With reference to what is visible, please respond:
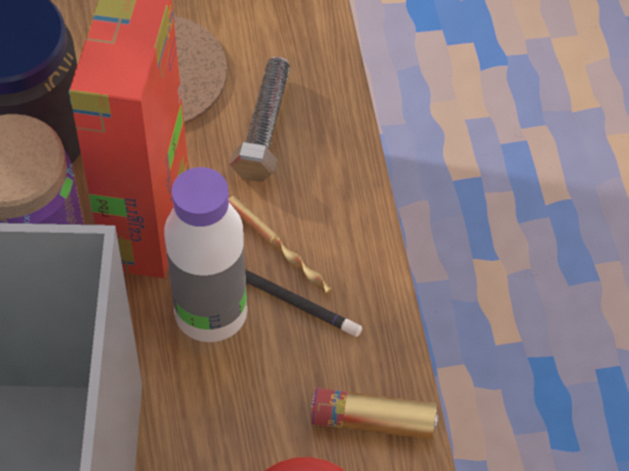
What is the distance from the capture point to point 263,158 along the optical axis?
1031 mm

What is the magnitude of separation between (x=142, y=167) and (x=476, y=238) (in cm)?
89.8

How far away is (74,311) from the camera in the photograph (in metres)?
0.894

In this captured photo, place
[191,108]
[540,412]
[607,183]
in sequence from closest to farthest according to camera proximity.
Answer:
[191,108]
[540,412]
[607,183]

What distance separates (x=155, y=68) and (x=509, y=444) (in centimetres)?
85.4

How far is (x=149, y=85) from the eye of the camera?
87.9cm

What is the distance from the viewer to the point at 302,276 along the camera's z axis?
3.325ft

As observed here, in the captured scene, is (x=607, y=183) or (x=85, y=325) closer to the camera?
(x=85, y=325)

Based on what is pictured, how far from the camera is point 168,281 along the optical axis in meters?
1.011

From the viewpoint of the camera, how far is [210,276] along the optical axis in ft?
3.036

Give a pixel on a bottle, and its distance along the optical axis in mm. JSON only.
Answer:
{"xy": [205, 257], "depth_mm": 911}

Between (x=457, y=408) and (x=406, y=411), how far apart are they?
0.729 m

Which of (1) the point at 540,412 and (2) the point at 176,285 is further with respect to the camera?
(1) the point at 540,412

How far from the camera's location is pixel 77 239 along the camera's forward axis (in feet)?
2.733

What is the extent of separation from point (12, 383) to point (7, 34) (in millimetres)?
204

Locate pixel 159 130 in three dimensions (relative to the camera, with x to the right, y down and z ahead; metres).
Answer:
(-0.086, -0.058, 0.925)

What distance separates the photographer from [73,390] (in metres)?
0.967

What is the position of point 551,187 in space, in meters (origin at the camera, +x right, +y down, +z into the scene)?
(0.257, -0.052, 1.806)

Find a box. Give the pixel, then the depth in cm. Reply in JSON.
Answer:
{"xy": [132, 126], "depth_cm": 88.2}
